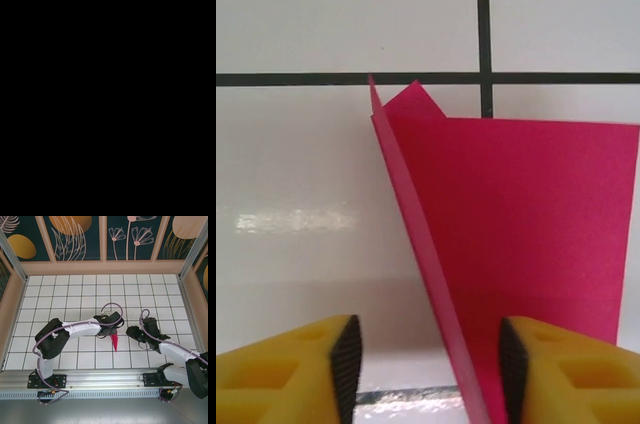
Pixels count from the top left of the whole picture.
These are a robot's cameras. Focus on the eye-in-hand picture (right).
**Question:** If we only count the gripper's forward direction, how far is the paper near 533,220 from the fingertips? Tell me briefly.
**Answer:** About 35 mm, forward only.

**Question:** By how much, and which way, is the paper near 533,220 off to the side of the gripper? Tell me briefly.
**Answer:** Just about 32 mm right.

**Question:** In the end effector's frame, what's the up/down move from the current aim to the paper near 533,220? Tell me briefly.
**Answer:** Go 11 mm up.

